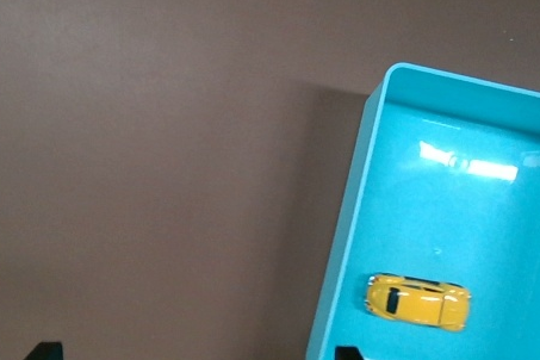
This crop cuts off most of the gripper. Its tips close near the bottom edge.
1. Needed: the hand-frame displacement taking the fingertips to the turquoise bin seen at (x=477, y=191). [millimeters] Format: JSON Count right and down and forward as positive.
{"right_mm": 277, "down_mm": -18, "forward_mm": 331}
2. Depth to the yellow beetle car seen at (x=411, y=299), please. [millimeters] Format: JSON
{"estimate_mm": 469}
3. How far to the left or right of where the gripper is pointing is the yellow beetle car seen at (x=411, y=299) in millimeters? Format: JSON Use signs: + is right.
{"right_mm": 196}
